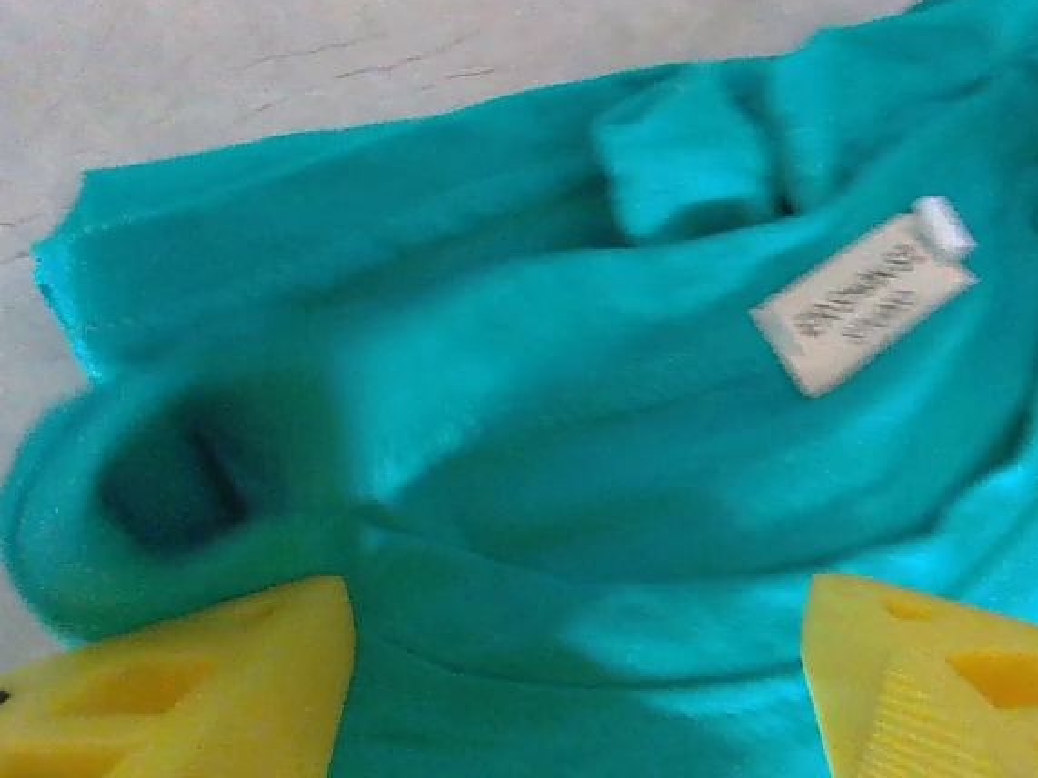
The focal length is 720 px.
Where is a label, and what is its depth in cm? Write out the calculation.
Location: (864, 295)
Edge pixels: (844, 251), (899, 335)
Size in the image = sqrt((899 - 844)^2 + (335 - 251)^2) = 100 px
True size: about 1.7 cm
Distance = focal length * true size / size in the image = 720 * 1.7 / 100 = 12.2 cm
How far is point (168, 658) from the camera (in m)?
0.071
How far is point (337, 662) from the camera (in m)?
0.088
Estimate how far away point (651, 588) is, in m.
0.102
